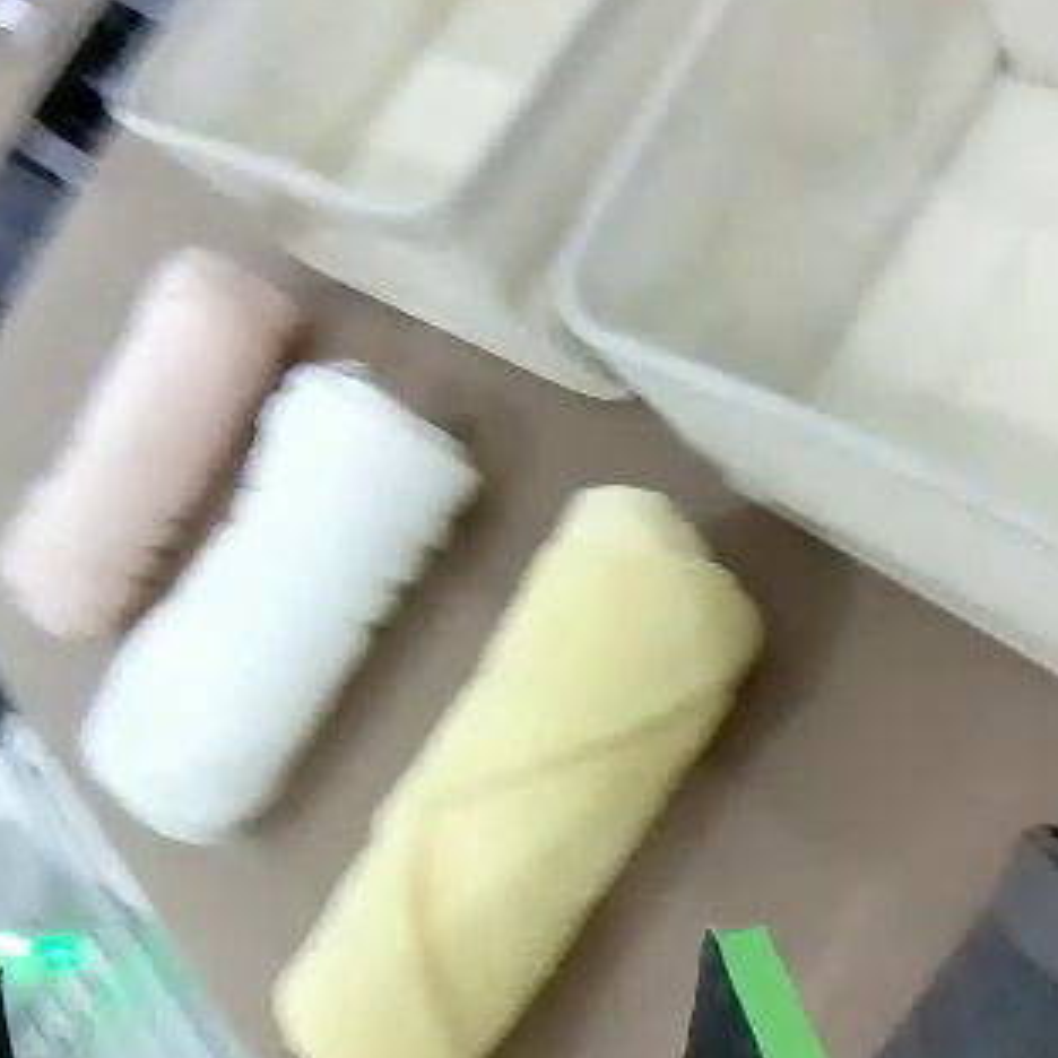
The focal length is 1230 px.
Suppose I mirror this picture across its horizontal axis. Would the pale pink towel at (161, 425) then appear on the left or right?
=> Left.
Nudging the pale pink towel at (161, 425) so it sits further from the image's vertical centre line means moving it which way, right or left?
=> Left.
